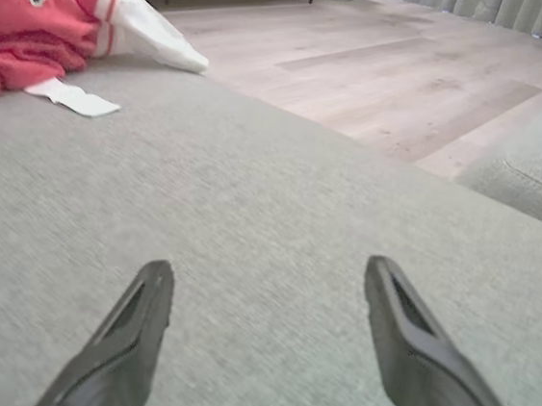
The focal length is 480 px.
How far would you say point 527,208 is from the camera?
16.37 inches

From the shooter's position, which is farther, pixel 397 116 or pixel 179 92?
pixel 397 116

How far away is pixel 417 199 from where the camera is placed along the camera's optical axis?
0.858ft

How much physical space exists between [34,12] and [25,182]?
0.508 ft

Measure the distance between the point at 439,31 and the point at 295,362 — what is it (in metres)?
2.98

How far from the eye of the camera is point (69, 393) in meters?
0.07

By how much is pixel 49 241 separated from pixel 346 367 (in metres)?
0.12

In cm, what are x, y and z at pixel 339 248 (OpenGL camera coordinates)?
(2.8, -1.9, -19.8)

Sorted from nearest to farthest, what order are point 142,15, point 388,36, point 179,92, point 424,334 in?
point 424,334 → point 179,92 → point 142,15 → point 388,36

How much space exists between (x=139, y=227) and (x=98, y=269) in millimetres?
29

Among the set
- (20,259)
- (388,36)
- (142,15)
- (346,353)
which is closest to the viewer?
(346,353)

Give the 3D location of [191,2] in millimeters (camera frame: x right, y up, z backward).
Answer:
(-417, 1042, -2530)

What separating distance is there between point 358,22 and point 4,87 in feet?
8.53

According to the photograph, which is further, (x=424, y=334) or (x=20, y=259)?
(x=20, y=259)

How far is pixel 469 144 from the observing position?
1.38m

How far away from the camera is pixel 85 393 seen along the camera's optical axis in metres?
0.07

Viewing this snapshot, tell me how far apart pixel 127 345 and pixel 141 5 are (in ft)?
1.26

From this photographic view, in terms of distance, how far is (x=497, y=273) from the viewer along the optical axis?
0.665 feet

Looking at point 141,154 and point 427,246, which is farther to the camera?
point 141,154

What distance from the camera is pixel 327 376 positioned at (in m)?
0.14

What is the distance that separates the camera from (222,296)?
0.16 metres

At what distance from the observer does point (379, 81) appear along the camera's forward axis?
178.6cm

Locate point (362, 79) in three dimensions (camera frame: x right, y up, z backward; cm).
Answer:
(33.3, 45.1, -177.7)
